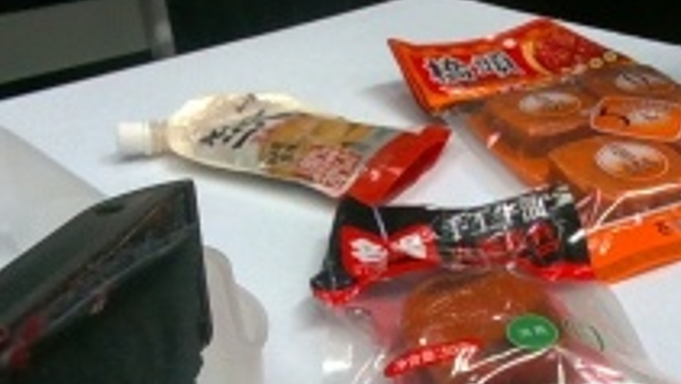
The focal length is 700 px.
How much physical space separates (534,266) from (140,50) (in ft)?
6.065

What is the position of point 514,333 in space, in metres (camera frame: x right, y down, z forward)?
(0.056, 0.046, 0.221)

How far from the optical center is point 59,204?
304 millimetres

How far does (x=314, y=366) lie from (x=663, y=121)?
9.13 inches

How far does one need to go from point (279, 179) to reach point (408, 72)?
12.7 centimetres

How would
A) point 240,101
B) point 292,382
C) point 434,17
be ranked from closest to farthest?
point 292,382 → point 240,101 → point 434,17

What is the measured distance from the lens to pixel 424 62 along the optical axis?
46.8 centimetres

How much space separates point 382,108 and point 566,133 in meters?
0.141

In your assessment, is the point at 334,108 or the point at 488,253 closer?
the point at 488,253

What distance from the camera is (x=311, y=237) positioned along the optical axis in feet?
1.092

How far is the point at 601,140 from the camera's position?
346 mm

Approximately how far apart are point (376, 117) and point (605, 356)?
25.9cm

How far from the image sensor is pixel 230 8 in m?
2.555

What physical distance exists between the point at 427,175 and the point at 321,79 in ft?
0.570

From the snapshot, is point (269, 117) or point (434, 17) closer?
point (269, 117)

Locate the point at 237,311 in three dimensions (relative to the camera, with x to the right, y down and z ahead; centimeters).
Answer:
(-2.7, 3.2, 20.0)

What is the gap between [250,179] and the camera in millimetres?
387

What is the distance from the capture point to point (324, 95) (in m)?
0.491

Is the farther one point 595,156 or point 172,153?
point 172,153

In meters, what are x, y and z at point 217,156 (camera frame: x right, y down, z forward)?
(-0.063, -0.019, 0.393)

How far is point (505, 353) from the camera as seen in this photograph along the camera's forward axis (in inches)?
8.47

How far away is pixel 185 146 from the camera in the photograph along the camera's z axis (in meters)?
0.408

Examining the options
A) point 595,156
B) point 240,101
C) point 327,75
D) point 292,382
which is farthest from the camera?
point 327,75
